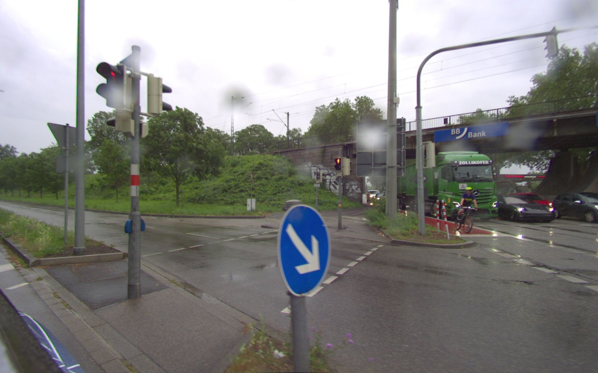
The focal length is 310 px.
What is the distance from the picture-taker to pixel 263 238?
36.1 feet

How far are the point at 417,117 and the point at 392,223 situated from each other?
162 inches

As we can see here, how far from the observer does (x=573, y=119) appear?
66.9 feet

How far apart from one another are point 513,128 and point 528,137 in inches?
45.9

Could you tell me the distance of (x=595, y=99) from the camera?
4231 cm

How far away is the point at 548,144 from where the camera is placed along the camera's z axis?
958 inches

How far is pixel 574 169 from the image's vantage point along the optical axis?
2612 cm

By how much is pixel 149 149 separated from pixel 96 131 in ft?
100

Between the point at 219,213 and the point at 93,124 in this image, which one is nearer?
the point at 219,213

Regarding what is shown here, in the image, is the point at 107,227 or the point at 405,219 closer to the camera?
the point at 405,219

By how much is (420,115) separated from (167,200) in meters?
29.3

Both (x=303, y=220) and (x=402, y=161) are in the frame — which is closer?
(x=402, y=161)

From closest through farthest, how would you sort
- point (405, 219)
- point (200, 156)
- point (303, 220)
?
point (405, 219) < point (303, 220) < point (200, 156)

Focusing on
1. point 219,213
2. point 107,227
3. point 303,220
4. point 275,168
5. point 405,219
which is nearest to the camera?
point 405,219

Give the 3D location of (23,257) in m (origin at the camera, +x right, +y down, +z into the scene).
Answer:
(-5.81, 1.51, 6.66)

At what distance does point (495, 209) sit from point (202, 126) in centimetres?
2175

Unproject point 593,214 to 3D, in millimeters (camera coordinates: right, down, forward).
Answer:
(14889, 1396, 15467)

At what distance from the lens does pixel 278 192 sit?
29.3 meters

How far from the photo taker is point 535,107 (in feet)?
157

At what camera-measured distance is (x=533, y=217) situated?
1571 centimetres

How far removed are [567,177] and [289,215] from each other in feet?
77.4

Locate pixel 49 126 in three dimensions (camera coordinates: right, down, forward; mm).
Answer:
(-5934, -1406, 7545)

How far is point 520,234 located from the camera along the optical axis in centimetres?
1155
